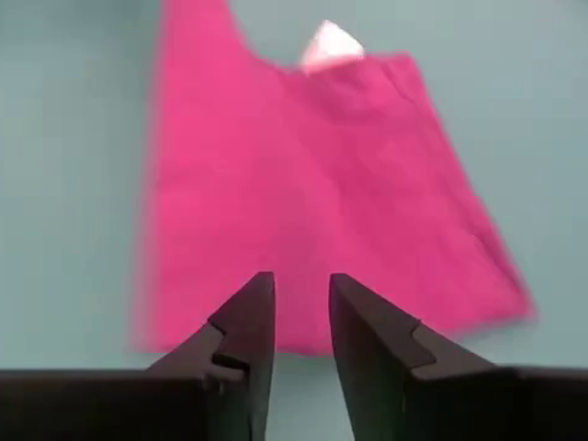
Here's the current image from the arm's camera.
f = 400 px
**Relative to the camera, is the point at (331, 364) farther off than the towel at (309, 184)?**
No

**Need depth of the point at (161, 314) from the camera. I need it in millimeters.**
236 mm

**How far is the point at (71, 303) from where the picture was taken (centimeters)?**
23.9 cm

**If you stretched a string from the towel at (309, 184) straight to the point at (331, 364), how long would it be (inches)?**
4.7 in

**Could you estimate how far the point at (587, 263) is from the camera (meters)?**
0.251 m

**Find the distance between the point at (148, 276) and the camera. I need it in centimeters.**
24.8 cm

